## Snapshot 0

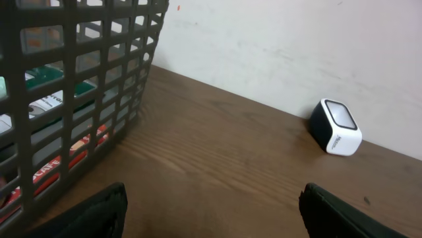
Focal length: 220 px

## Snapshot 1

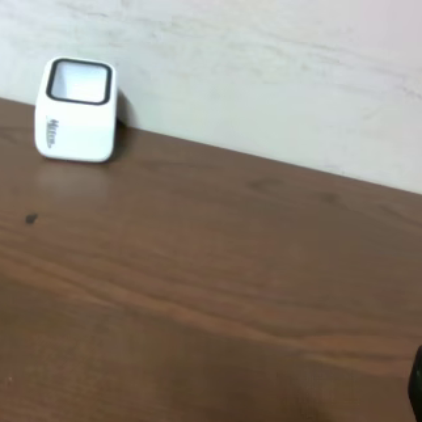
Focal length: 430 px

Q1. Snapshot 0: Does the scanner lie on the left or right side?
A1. Right

